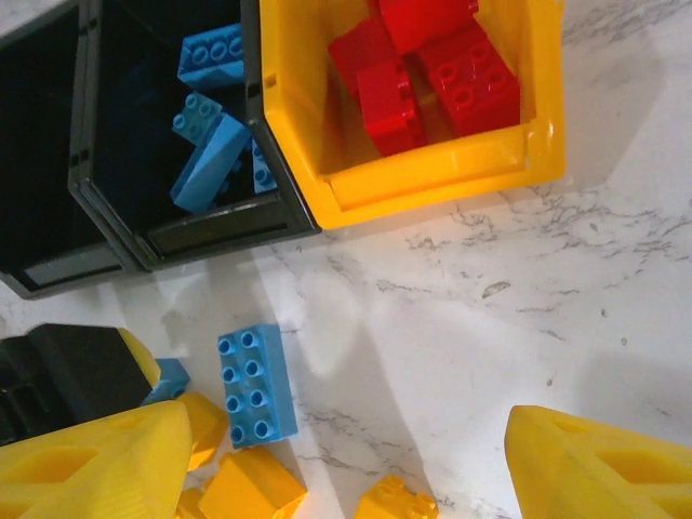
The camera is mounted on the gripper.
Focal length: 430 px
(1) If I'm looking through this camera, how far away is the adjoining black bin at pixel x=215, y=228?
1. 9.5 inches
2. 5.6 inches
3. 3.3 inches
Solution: 1.
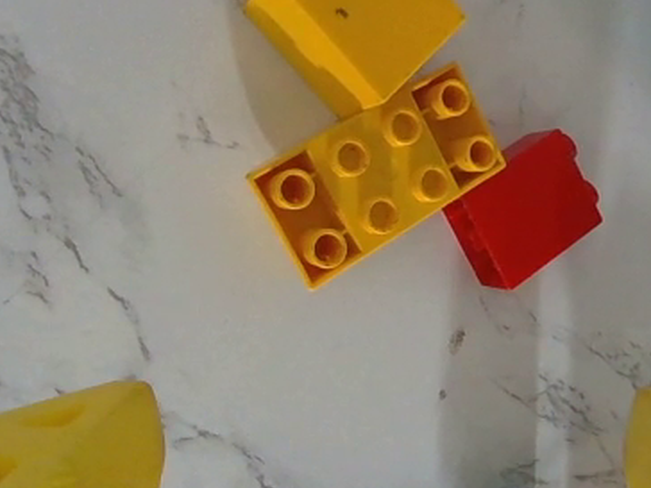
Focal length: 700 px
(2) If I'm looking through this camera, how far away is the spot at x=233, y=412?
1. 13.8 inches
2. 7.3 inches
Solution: 2.
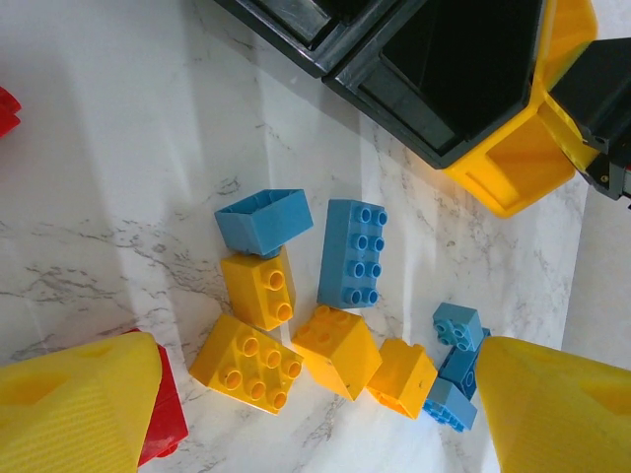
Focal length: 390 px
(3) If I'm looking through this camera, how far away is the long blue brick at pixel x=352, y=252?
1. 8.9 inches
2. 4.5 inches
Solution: 1.
